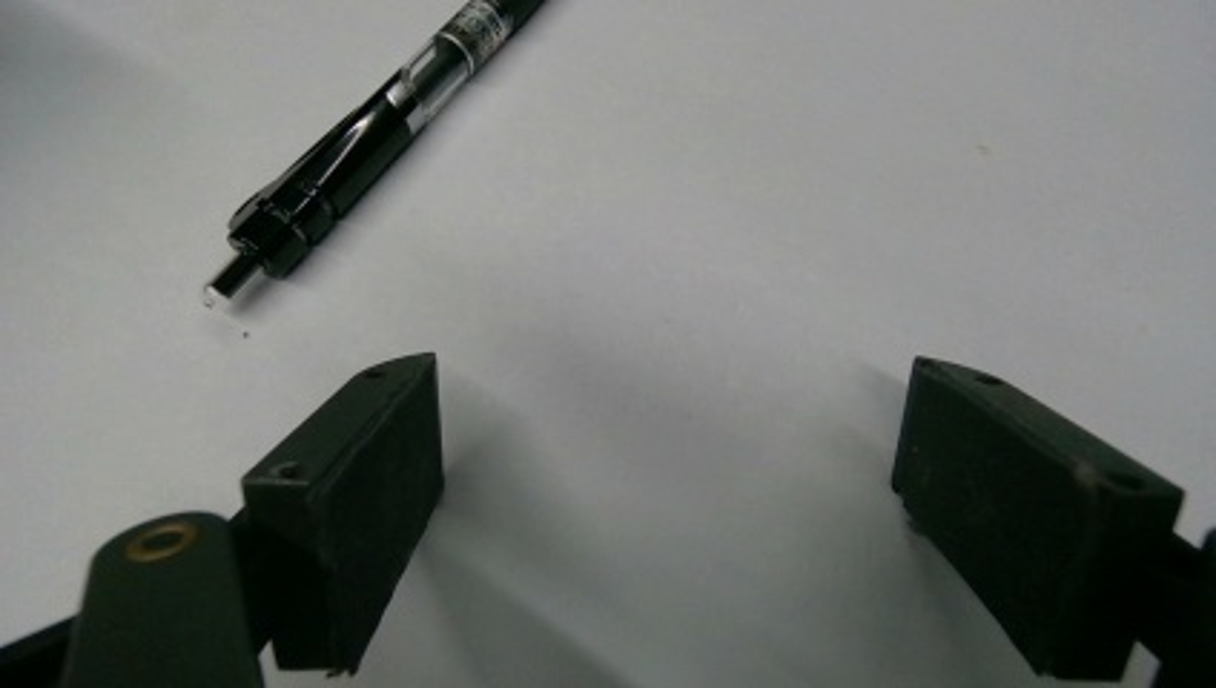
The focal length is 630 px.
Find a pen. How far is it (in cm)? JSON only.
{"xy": [293, 210], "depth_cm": 12.0}
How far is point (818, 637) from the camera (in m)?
0.09
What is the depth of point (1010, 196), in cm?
13.3
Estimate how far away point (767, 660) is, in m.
0.09
